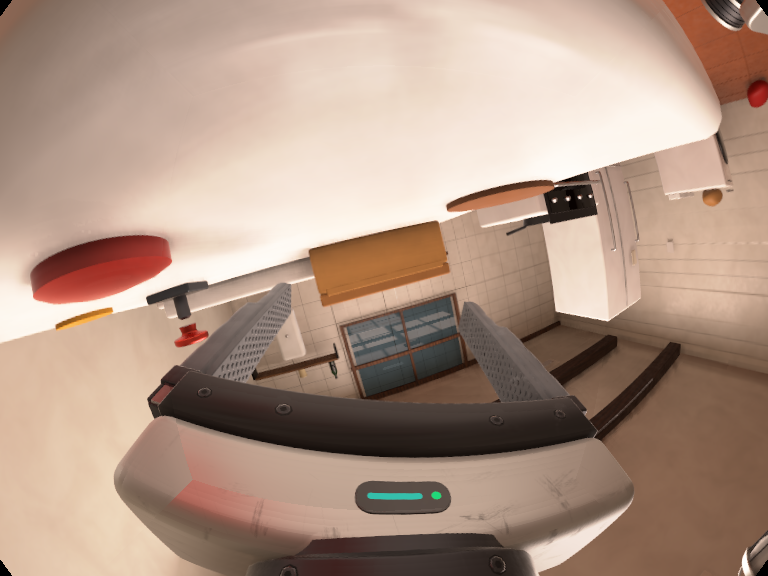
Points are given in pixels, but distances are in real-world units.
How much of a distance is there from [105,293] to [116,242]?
34 millimetres

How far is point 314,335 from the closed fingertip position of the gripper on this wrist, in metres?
3.660

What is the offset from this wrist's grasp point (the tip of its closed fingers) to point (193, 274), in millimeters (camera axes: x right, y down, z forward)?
(-182, -28, 27)

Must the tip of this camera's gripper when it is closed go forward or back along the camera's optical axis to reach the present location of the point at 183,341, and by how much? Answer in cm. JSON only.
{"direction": "forward", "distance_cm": 8.4}

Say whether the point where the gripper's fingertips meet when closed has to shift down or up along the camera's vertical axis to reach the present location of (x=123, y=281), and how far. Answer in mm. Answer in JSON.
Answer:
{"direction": "up", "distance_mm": 17}

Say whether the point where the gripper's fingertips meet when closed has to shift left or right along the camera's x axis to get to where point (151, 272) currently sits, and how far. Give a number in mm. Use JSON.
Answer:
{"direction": "left", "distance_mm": 91}

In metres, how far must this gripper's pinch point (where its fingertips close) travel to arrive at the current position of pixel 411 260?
0.176

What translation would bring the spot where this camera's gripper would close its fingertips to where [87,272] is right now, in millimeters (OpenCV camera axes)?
(-90, -20, -153)

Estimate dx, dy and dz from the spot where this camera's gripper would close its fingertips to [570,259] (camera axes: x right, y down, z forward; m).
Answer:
(1.482, -0.240, 1.696)

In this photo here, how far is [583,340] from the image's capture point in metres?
3.673

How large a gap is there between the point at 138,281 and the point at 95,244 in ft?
0.119

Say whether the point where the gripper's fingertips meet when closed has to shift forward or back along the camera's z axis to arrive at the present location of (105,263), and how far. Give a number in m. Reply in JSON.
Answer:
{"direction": "back", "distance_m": 0.149}

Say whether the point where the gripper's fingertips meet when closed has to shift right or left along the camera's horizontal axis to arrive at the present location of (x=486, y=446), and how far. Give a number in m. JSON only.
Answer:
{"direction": "right", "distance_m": 0.031}

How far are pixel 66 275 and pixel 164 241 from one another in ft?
0.148

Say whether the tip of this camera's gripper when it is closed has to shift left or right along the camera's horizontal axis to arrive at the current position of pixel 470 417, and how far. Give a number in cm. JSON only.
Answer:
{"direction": "right", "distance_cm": 2.9}

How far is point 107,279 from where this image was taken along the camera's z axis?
6.6 cm

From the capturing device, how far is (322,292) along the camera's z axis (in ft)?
1.145

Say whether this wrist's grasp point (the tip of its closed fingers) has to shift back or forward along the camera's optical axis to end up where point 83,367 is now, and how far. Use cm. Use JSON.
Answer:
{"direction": "forward", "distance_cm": 57.4}

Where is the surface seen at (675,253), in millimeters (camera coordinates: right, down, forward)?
(3527, -417, 2106)

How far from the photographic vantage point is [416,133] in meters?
0.068
